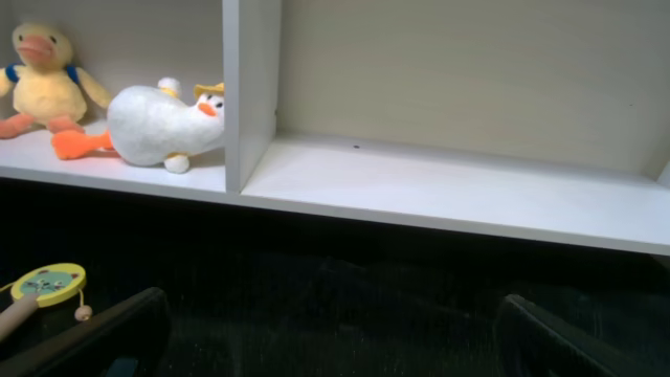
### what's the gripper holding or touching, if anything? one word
Nothing

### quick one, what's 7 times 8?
7 times 8 is 56.

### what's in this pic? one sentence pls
A white shelf with a yellow duck plush and a white bird plush on the left, above a dark surface with a small yellow drum-shaped toy on it.

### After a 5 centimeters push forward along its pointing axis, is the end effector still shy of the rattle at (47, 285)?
Yes.

